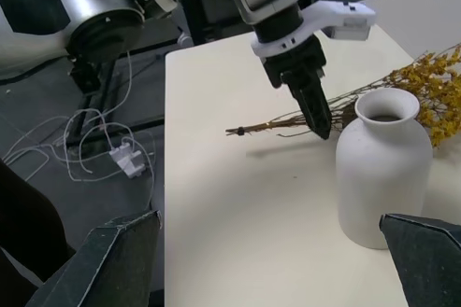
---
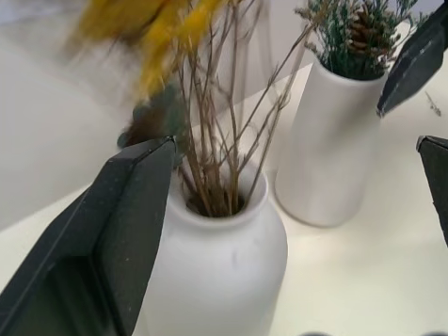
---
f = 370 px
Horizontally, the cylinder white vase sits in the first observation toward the right.
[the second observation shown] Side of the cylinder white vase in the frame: right.
